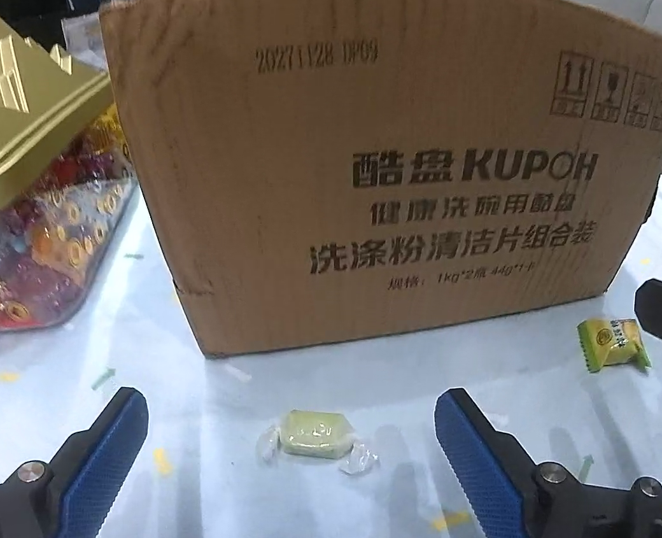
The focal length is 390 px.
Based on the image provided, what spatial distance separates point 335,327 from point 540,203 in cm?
10.1

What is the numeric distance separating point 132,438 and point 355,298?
0.099m

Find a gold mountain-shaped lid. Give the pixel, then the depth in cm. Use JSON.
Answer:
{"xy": [2, 183], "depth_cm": 13.2}

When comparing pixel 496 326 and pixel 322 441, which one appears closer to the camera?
pixel 322 441

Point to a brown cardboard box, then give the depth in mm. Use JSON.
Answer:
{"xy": [391, 164], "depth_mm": 119}

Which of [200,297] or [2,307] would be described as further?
[2,307]

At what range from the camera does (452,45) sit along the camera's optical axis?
0.313 ft

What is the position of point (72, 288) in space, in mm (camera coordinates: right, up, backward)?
(-153, -10, -196)

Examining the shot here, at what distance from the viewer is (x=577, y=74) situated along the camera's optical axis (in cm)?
10.3

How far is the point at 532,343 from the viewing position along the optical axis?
0.175m

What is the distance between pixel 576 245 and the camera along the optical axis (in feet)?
0.522

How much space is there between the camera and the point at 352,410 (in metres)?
0.153

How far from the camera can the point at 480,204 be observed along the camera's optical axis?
0.442ft

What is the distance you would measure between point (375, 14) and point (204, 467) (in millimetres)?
164

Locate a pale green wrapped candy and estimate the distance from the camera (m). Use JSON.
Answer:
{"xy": [317, 433], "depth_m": 0.138}

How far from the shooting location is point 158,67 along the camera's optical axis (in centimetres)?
8.7

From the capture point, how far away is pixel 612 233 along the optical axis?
0.159 m

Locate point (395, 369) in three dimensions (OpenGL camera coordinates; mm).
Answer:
(29, -44, -168)

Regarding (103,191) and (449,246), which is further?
(103,191)

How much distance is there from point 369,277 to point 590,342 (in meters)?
0.126
